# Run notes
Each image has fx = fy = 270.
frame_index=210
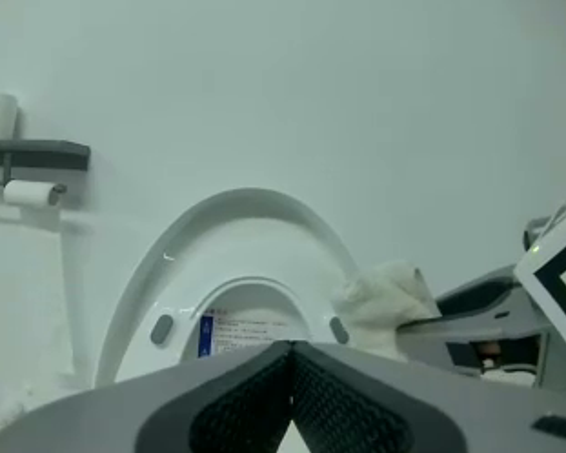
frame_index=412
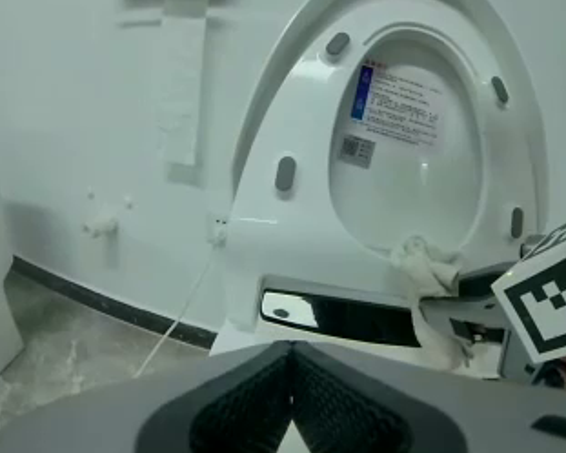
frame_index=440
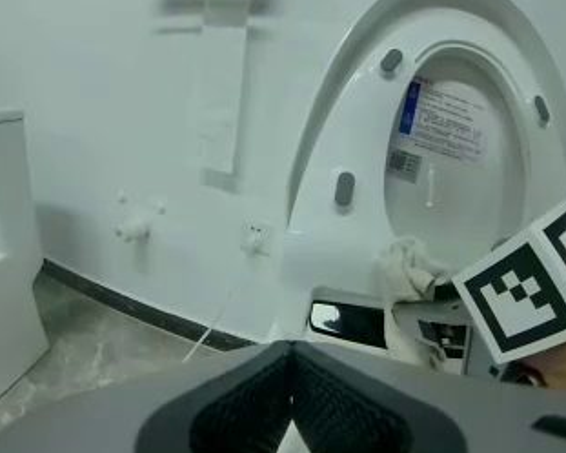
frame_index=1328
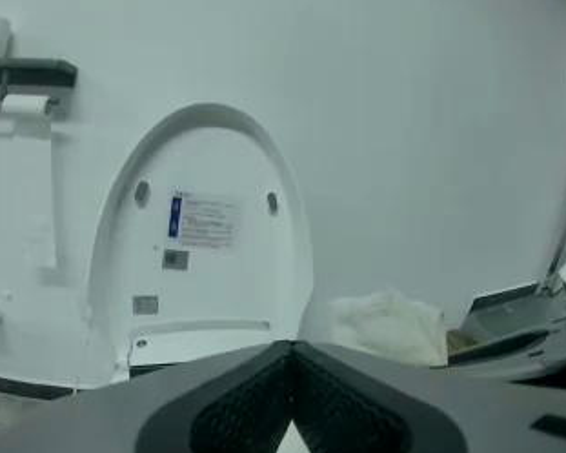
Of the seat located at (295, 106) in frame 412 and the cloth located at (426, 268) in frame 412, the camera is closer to the cloth.
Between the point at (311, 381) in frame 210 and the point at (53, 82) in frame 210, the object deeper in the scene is the point at (53, 82) in frame 210.
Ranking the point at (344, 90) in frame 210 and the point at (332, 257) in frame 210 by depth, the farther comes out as the point at (344, 90) in frame 210.
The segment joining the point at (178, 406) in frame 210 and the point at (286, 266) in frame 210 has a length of 33 cm.
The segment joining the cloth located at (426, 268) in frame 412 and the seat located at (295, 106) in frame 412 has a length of 23 cm.
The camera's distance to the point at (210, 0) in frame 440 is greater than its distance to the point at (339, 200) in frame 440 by 15 cm.
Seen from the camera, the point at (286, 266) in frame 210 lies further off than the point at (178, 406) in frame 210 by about 33 cm.
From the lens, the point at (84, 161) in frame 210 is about 48 cm away.
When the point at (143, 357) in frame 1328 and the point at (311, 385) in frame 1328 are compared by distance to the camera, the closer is the point at (311, 385) in frame 1328.
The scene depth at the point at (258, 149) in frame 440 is 60 cm.
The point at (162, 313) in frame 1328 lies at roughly 52 cm from the camera.
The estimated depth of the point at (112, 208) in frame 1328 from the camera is 43 cm.
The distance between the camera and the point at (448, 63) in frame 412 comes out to 32 cm.
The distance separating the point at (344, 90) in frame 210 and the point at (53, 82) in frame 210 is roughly 63 cm.
